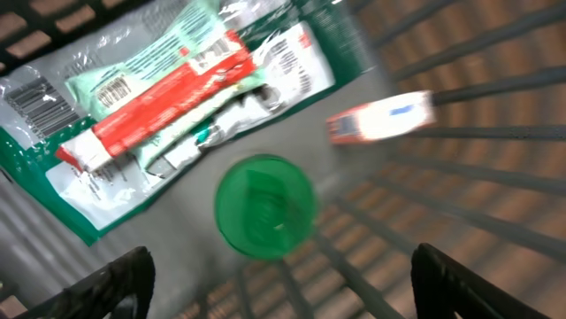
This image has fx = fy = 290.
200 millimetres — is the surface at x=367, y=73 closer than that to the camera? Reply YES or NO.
NO
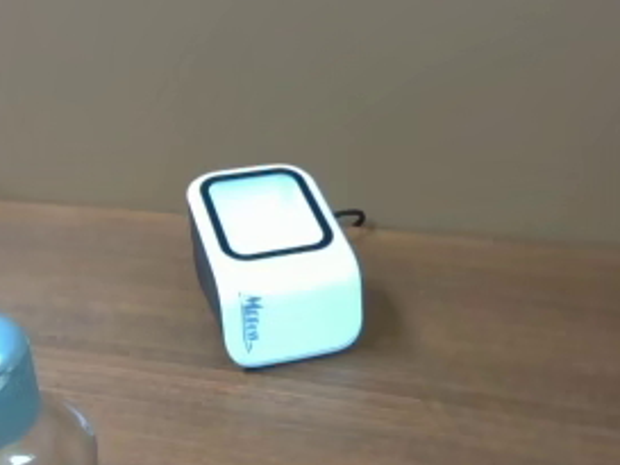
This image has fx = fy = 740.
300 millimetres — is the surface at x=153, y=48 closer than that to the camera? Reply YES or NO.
NO
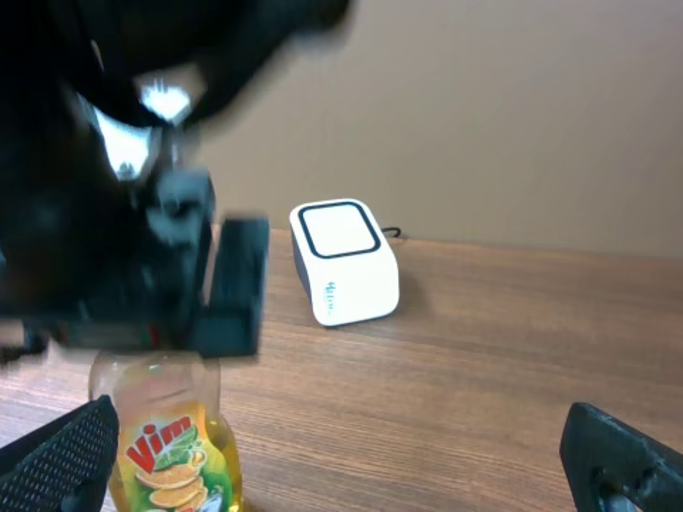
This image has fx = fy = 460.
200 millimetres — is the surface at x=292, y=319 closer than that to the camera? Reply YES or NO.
NO
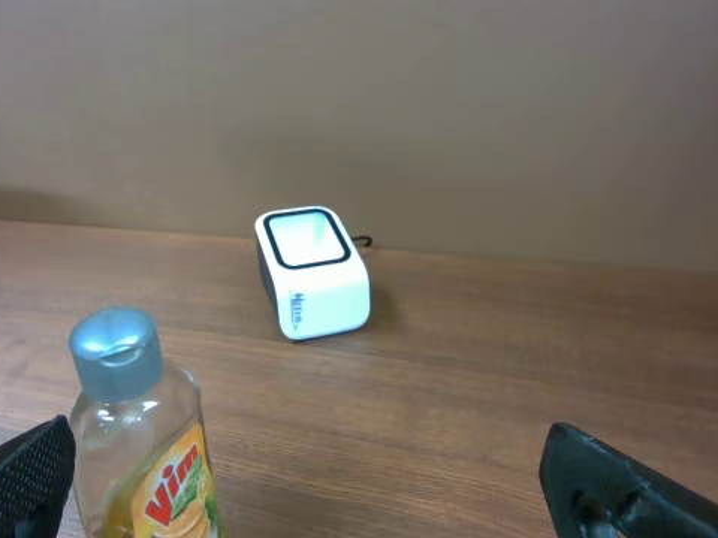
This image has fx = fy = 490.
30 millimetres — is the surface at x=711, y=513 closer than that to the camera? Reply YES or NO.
NO
